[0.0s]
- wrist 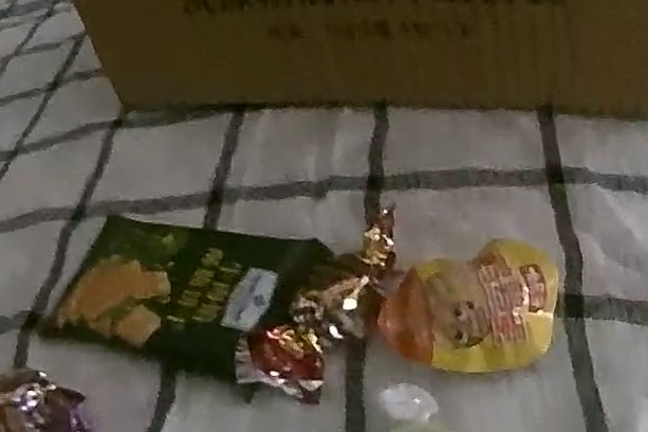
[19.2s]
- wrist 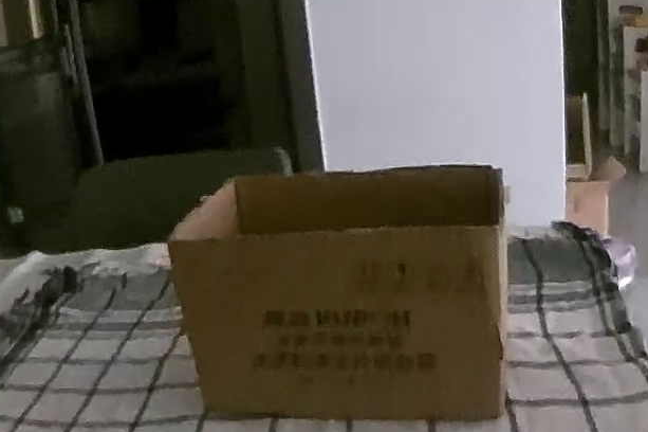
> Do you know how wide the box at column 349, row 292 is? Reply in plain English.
The box at column 349, row 292 is roughly 23.0 centimetres across.
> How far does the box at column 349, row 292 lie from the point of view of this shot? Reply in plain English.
The camera is separated from the box at column 349, row 292 by 42.8 centimetres.
